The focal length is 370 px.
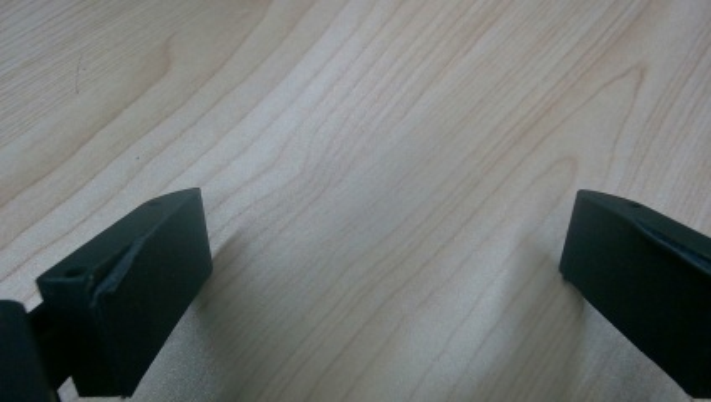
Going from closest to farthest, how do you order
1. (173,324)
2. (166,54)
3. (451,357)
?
(173,324) < (451,357) < (166,54)

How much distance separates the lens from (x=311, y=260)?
115mm

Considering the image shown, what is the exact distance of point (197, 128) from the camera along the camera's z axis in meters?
0.13

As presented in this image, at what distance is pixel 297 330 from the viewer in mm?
108

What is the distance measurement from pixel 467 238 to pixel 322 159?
55 millimetres

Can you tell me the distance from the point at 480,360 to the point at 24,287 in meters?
0.14

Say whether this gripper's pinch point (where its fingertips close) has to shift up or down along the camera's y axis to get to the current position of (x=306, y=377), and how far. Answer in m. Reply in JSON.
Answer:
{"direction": "down", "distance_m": 0.043}

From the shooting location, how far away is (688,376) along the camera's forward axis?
6.5 cm

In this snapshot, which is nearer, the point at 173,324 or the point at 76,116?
the point at 173,324

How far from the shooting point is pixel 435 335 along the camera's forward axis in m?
0.11

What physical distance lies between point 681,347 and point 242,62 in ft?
0.49

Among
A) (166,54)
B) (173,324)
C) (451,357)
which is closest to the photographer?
(173,324)

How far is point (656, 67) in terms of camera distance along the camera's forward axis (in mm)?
145

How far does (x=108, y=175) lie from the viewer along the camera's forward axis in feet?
0.40

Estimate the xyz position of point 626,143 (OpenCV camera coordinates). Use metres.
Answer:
(0.100, -0.021, 0.133)

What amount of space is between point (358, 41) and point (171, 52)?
72 mm

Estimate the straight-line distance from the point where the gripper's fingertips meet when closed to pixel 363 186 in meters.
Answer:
0.02

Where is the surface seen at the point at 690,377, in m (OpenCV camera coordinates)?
(0.060, 0.032, 0.065)

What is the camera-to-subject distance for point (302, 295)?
0.11 meters

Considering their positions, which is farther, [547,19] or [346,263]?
[547,19]

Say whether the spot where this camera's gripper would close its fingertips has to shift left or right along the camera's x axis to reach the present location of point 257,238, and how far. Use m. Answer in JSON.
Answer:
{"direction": "left", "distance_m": 0.041}

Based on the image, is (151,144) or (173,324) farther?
(151,144)

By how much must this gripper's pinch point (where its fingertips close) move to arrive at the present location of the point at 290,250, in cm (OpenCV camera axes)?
(-3.0, 0.8, 0.2)

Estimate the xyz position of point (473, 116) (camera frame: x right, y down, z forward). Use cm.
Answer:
(4.3, -3.1, 13.4)

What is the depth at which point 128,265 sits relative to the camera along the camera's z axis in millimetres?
61

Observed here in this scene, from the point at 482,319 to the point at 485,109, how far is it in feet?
0.25

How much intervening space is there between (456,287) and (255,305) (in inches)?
2.44
